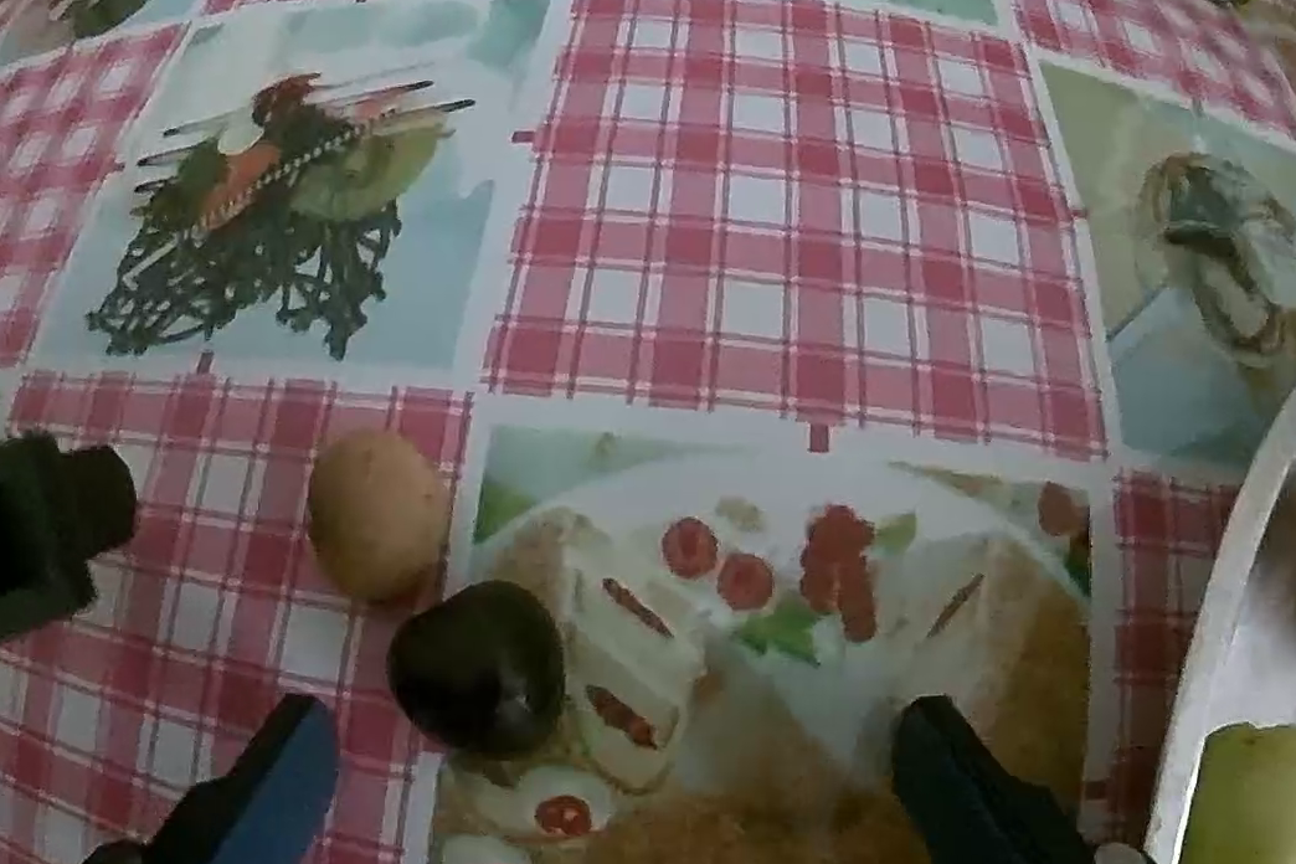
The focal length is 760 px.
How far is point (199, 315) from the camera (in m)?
0.144
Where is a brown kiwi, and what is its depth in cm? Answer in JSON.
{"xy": [378, 533], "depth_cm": 11.0}
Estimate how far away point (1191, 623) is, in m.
0.115
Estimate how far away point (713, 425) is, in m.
0.131
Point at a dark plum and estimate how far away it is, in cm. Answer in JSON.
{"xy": [478, 667], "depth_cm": 10.4}
